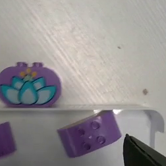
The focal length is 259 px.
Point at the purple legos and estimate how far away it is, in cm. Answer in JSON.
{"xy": [88, 135], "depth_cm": 26.0}
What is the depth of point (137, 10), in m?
0.27
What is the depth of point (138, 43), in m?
0.27
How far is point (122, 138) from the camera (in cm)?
28.2
